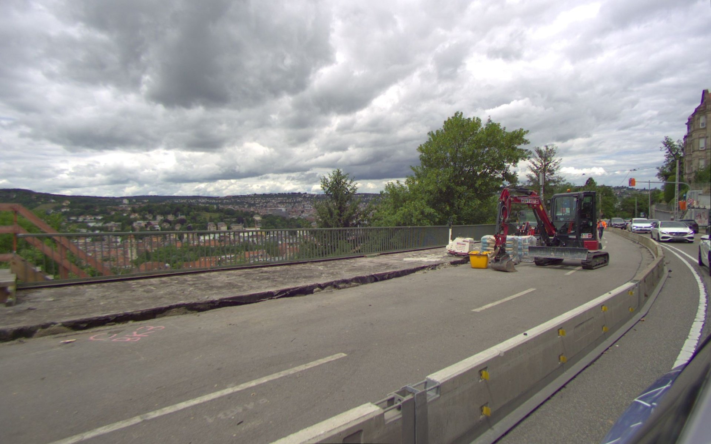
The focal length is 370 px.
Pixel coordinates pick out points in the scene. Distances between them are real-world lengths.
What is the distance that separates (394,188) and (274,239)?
16.1 metres

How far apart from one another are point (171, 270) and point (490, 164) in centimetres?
2149

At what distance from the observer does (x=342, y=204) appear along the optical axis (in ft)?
112

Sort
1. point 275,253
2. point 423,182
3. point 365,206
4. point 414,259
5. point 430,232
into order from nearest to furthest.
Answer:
point 275,253 → point 414,259 → point 430,232 → point 423,182 → point 365,206

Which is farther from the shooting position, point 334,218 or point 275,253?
point 334,218

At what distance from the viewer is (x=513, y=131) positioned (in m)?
24.8

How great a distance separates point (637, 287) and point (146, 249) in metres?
9.81

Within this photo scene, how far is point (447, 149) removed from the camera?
1010 inches

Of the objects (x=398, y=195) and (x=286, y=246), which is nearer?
(x=286, y=246)

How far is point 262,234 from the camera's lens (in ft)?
35.3

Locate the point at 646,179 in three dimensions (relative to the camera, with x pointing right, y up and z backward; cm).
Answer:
(3792, 476, -4712)

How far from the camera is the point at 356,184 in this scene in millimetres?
33060

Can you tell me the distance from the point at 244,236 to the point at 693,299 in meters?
10.1

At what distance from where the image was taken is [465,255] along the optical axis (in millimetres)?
14332

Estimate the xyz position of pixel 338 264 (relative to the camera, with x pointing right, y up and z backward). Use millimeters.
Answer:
(-373, -1403, -11484)

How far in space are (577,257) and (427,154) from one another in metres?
17.7

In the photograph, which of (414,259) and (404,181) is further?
(404,181)

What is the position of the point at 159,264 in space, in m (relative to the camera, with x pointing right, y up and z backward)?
(-4.61, -1.09, -8.89)

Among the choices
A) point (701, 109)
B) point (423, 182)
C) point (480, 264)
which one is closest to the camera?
point (480, 264)

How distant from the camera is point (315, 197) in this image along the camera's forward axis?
33.5m

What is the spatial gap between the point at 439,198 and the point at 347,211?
25.9ft

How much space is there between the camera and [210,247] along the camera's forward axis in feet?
31.3

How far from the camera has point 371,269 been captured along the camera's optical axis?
35.1 ft
